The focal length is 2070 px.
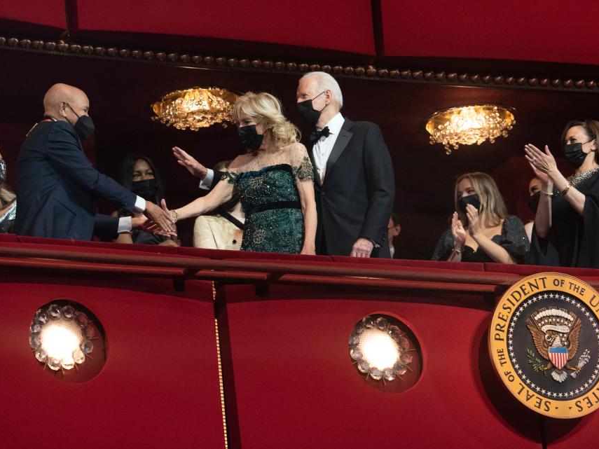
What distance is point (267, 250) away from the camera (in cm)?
764

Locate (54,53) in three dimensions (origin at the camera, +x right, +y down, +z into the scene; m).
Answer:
(-1.29, -0.90, 10.93)

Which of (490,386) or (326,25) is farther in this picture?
(326,25)

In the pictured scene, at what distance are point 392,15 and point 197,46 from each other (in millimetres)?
1135

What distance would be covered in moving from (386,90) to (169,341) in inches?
298

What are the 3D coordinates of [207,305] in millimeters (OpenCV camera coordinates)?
(-240, 209, 5367)

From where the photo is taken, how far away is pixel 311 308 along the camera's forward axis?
5.48 meters

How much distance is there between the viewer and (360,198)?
792cm

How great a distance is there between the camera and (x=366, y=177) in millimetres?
7957

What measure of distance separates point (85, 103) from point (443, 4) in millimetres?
3814

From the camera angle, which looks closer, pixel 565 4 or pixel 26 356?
pixel 26 356

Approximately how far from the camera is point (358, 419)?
5.32 meters

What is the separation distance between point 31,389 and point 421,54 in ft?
22.4

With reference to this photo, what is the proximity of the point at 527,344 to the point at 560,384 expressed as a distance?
14 centimetres

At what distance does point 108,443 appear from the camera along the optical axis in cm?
492

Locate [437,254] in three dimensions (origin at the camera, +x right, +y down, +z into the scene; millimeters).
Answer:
(624, 136, 9367)

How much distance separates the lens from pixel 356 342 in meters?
5.52

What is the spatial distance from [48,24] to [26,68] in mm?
1187

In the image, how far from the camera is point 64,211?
762 centimetres

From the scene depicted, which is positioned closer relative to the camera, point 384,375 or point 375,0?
point 384,375

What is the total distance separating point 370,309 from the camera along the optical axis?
5558mm
